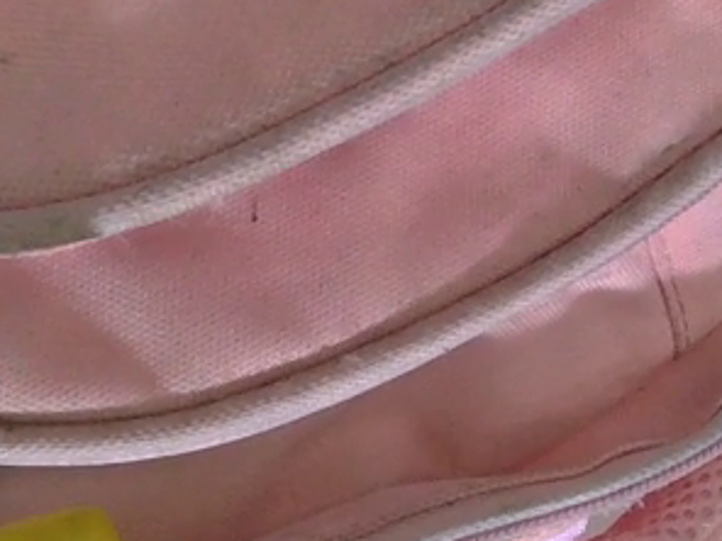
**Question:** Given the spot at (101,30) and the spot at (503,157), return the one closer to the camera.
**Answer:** spot at (101,30)

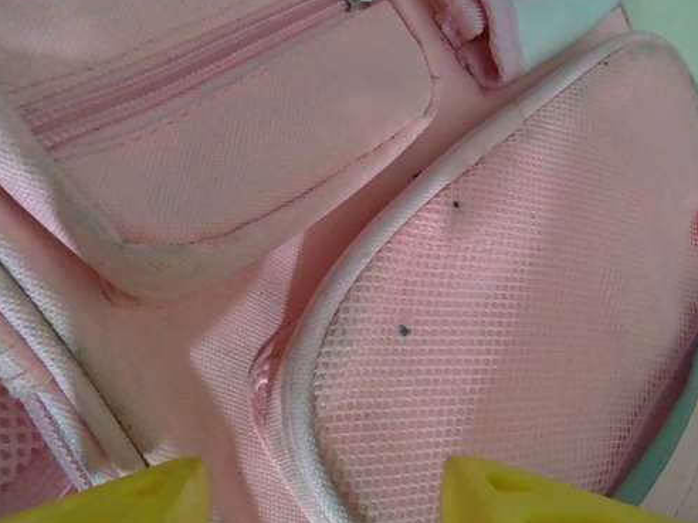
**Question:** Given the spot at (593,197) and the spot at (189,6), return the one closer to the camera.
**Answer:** spot at (189,6)

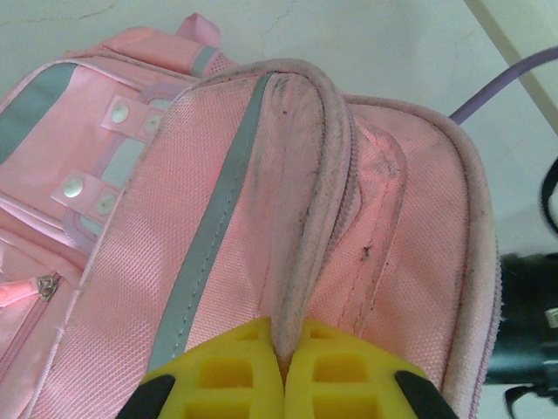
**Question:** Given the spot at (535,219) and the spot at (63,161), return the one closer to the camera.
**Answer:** spot at (63,161)

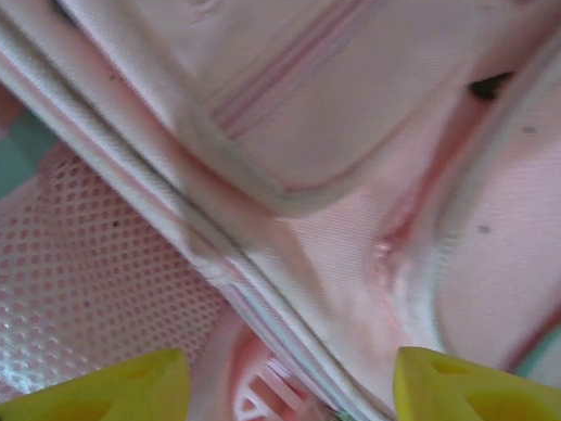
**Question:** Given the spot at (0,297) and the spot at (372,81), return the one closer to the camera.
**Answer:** spot at (0,297)

